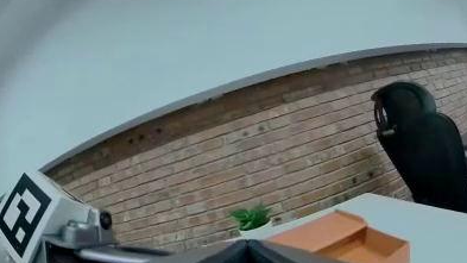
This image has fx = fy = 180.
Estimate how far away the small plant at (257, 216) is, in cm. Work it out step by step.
Real size ≈ 10.6 cm
Edge pixels: (238, 221), (270, 213)
Apparent size = √((270 − 238)² + (221 − 213)²) = 33 px
Depth = focal length × real size / apparent size = 180 × 10.6 / 33 = 57.8 cm
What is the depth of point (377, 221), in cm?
45.7
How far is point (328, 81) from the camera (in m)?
0.93
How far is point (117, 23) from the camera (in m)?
0.87
